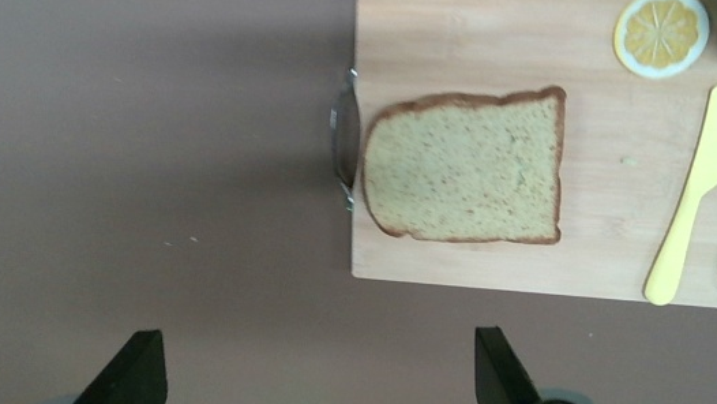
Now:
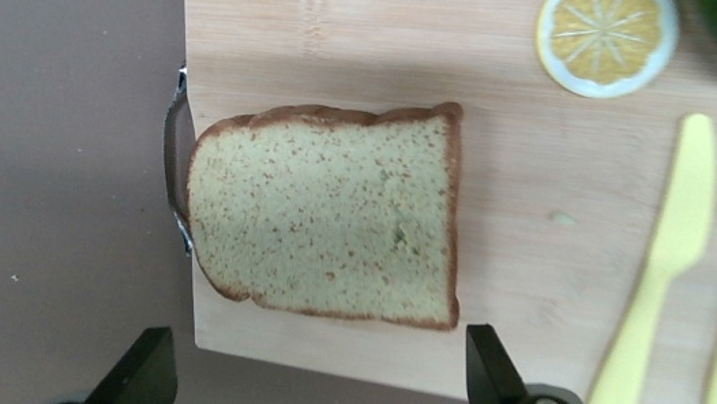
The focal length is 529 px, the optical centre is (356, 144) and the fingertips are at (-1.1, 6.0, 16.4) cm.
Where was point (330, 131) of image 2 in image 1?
[474, 111]
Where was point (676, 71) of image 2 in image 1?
[707, 57]
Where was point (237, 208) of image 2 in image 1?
[402, 169]
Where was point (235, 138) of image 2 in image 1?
[402, 119]
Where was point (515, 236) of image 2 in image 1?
[596, 176]
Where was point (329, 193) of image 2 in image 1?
[471, 153]
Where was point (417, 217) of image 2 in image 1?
[534, 166]
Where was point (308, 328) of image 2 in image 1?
[446, 253]
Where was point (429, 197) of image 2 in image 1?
[543, 152]
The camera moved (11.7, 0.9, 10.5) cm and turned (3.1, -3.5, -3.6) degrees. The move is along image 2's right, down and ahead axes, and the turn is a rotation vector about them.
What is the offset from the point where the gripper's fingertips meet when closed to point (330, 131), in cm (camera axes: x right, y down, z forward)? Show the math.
In image 1: (474, 111)
Lens distortion: small
Corrected for the turn = (474, 111) rotated by (-3.1, 3.5, 3.6) degrees = (509, 148)
Disparity in x = 509 - 330 = 179 px
Pixels from centre = 509 - 356 = 153 px
Depth = (focal length · move right - pixels from centre · move ahead) / disparity = (529 · 11.7 - 153 · 10.5) / 179 = (6189.3 - 1606.5) / 179 = 4582.8 / 179 = 25.6 cm
Right of the camera = (x - centre x) · depth / focal length = (330 - 356) · 25.6 / 529 = -1.3 cm
Down from the camera = (y - centre y) · depth / focal length = (131 - 144) · 25.6 / 529 = -0.6 cm
From the fingertips = (right, down, depth) - fingertips = (-1.3, -0.6, 25.6) - (-1.1, 6.0, 16.4) = (-0.2, -6.6, 9.2) cm
Is that point where the fingertips would close? no
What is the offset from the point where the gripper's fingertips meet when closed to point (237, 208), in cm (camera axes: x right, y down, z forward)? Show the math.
In image 1: (402, 169)
Lens distortion: small
Corrected for the turn = (402, 169) rotated by (-3.1, 3.5, 3.6) degrees = (432, 202)
Disparity in x = 432 - 237 = 195 px
Pixels from centre = 432 - 356 = 76 px
Depth = (focal length · move right - pixels from centre · move ahead) / disparity = (529 · 11.7 - 76 · 10.5) / 195 = (6189.3 - 798) / 195 = 5391.3 / 195 = 27.6 cm
Right of the camera = (x - centre x) · depth / focal length = (237 - 356) · 27.6 / 529 = -6.2 cm
Down from the camera = (y - centre y) · depth / focal length = (208 - 144) · 27.6 / 529 = 3.3 cm
From the fingertips = (right, down, depth) - fingertips = (-6.2, 3.3, 27.6) - (-1.1, 6.0, 16.4) = (-5.1, -2.7, 11.2) cm
Is that point where the fingertips would close? no
